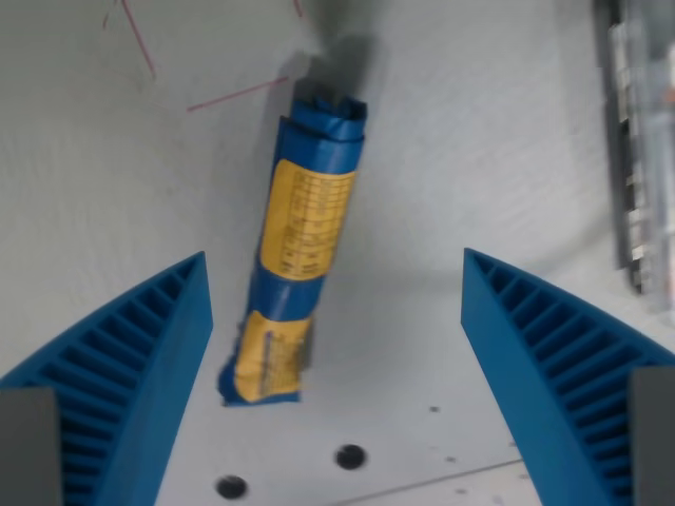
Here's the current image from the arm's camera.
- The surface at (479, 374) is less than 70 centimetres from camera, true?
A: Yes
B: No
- A
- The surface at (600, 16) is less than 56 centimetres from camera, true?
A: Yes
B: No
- A
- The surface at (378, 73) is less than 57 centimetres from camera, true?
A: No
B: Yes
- B
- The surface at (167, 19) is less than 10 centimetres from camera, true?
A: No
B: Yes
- A
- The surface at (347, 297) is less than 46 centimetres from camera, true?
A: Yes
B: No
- A
